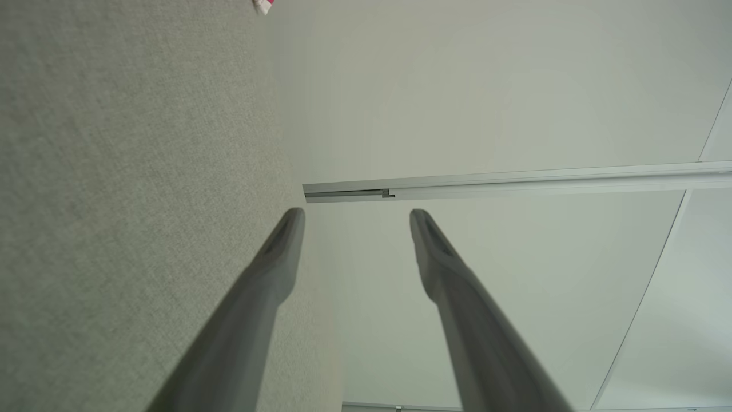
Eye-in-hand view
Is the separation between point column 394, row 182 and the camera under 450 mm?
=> No.
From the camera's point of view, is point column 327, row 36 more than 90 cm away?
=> No.
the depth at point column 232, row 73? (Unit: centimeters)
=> 24.8 cm.
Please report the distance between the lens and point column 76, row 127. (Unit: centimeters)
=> 11.9 cm.
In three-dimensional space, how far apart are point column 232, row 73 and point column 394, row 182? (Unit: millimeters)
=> 554 mm.
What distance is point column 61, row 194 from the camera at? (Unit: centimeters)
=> 11.2 cm.
